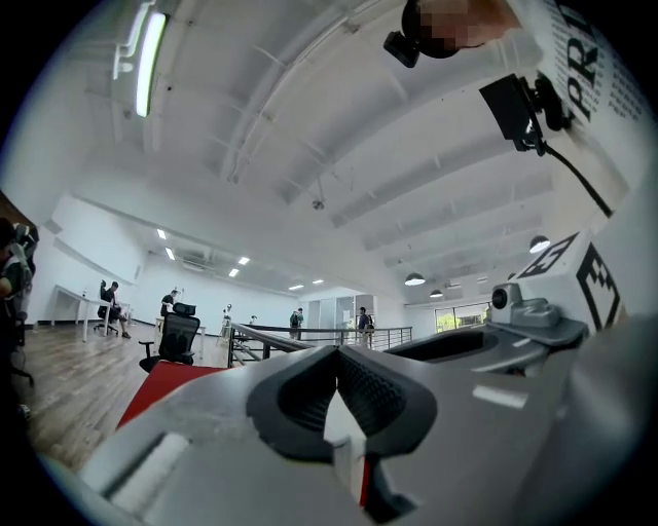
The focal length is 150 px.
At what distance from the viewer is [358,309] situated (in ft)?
17.003

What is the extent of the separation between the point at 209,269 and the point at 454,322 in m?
9.234

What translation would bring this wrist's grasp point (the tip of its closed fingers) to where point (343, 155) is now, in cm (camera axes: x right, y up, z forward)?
(16.8, 173.2, 192.6)

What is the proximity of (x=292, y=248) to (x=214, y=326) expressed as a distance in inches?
183.83

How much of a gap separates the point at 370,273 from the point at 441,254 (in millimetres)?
2341

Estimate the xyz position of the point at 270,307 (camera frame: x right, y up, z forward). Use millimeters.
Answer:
(-2381, -1592, 5695)

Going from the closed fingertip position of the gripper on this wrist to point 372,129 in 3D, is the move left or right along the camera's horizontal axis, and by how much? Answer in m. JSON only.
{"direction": "right", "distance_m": 0.551}

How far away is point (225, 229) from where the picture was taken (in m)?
2.164

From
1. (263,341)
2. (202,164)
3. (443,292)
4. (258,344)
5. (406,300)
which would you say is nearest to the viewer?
(263,341)

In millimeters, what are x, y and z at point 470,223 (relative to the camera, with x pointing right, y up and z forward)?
(3662, 1157, 3231)

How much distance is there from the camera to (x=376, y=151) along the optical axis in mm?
2158

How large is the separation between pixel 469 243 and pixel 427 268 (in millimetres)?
1906

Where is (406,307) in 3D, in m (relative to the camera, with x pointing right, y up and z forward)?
(2.921, -1.608, 5.653)

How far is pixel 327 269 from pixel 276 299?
10.983 ft

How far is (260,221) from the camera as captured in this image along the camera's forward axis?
2.632 meters

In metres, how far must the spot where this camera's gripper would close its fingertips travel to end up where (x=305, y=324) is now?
5.735

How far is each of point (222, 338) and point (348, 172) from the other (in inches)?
242.22

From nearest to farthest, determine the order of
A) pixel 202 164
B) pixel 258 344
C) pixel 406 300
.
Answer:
pixel 202 164 → pixel 258 344 → pixel 406 300

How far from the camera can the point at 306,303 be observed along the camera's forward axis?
566.3 cm

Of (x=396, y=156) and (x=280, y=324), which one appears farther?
(x=280, y=324)

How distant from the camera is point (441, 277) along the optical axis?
5229 millimetres

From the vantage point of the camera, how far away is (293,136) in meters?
1.836

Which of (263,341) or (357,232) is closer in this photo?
(263,341)

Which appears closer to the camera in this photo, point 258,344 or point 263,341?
point 263,341

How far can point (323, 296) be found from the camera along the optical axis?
5.589 metres

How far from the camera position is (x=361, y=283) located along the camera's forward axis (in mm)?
4288

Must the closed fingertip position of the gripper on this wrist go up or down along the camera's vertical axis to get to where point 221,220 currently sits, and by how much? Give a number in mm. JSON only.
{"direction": "up", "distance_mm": 806}
